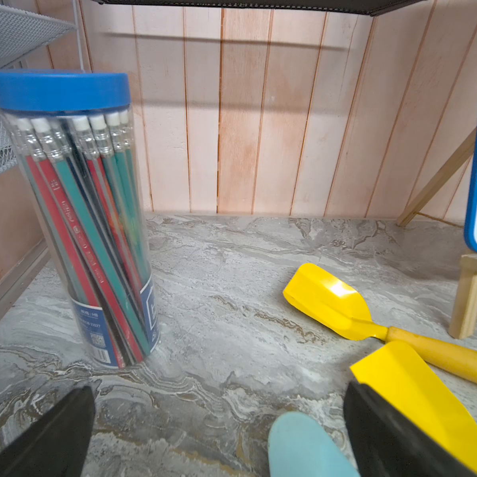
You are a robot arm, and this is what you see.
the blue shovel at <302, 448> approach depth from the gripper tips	3.6 centimeters
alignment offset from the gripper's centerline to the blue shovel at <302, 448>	right 5.4 centimeters, down 9.9 centimeters
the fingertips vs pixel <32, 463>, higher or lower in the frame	higher
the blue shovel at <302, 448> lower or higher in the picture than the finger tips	lower
